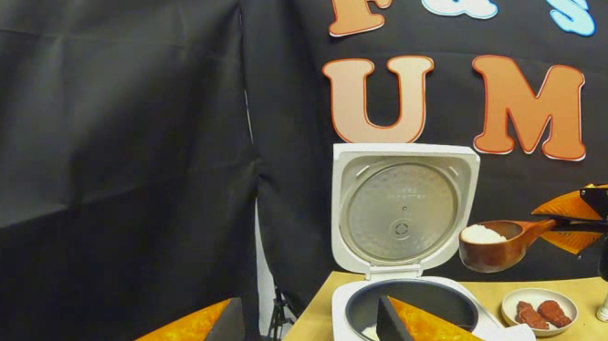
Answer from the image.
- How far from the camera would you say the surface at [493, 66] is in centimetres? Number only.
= 63
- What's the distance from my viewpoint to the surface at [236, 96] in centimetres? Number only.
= 94
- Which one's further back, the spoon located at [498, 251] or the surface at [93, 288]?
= surface at [93, 288]
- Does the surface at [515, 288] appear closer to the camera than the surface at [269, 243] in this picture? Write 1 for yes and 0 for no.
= 1
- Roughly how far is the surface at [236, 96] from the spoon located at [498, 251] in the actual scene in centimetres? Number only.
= 91
